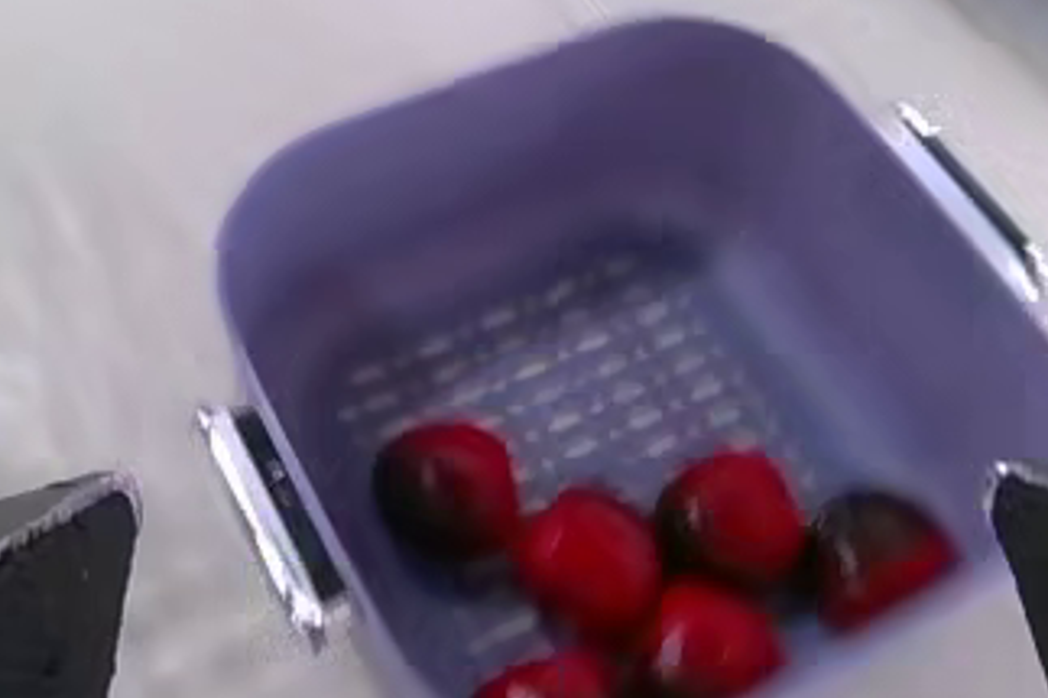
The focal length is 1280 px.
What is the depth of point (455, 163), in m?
0.300
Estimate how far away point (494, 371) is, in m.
0.305
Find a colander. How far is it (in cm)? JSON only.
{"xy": [679, 144], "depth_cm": 31.6}
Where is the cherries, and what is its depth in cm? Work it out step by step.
Position in the image: (631, 569)
Opposite edges: (534, 517), (648, 608)
Size in the image = sqrt((648 - 534)**2 + (608 - 517)**2) = 146 px
Actual size ~ 3.0 cm
Depth = focal length * actual size / size in the image = 1280 * 3.0 / 146 = 26.3 cm
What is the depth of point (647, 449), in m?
0.298
